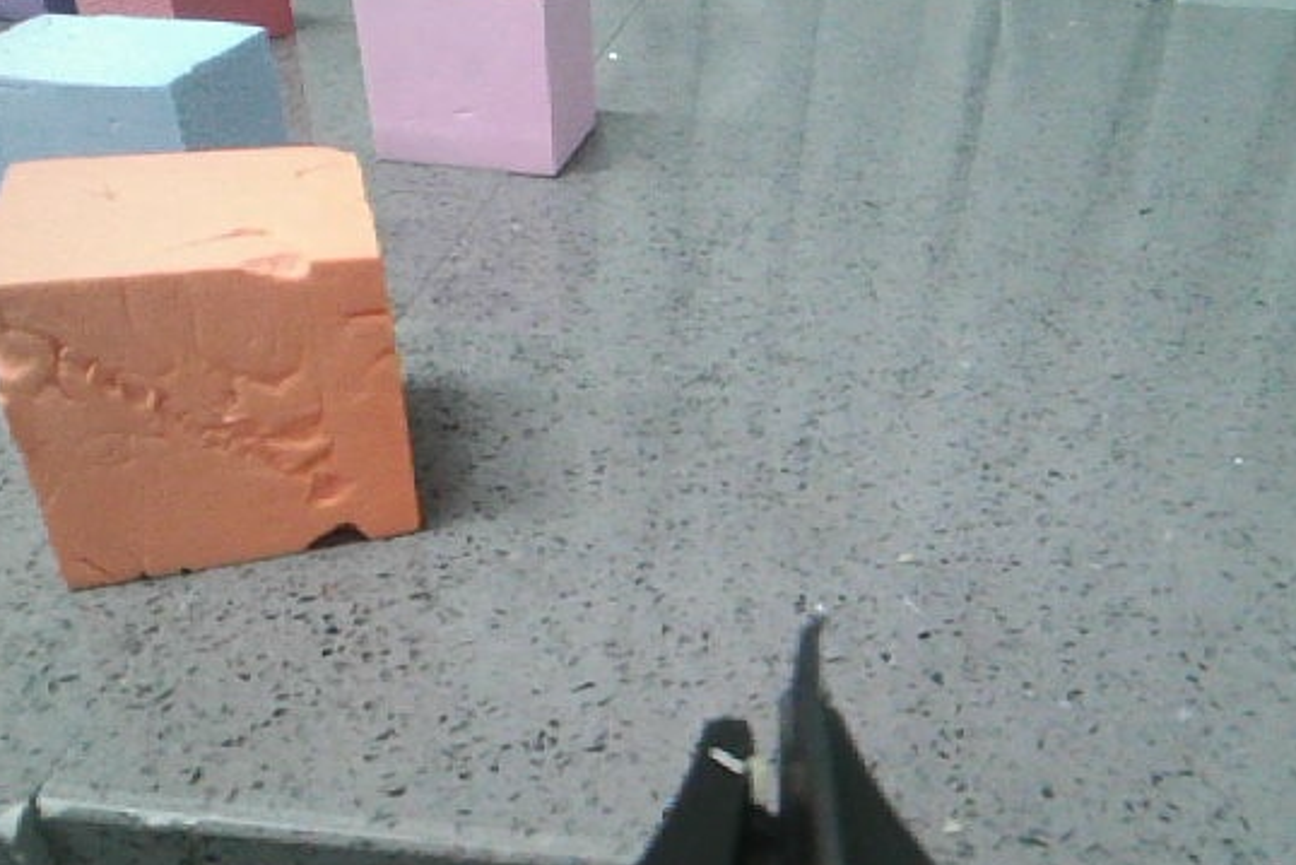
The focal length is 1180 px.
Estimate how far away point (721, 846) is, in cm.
8.8
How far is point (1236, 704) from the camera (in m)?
0.21
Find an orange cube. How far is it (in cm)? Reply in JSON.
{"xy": [203, 357], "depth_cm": 20.4}
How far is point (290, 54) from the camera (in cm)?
51.7
